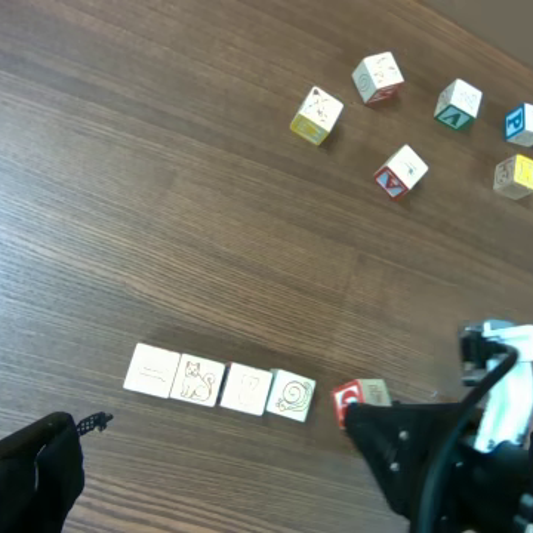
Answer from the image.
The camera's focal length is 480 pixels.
What's the distance between the green-marked cube at x=458, y=102 and the yellow cube at x=517, y=172? No need to be exact. Reply in plain English.
Around 3 inches, point to point.
Exceeds 2.2 inches in width: the green-marked cube at x=458, y=102?
no
distance from camera to the green-marked cube at x=458, y=102? No need to be exact. Reply in plain English.
Its depth is about 17 inches.
